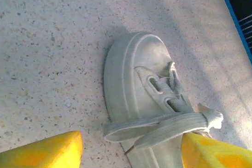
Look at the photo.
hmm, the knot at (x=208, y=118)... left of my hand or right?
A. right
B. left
A
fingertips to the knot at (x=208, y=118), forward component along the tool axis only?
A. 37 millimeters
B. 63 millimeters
B
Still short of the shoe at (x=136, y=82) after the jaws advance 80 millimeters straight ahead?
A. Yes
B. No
A
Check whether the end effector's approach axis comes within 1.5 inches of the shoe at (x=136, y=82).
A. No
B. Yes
B
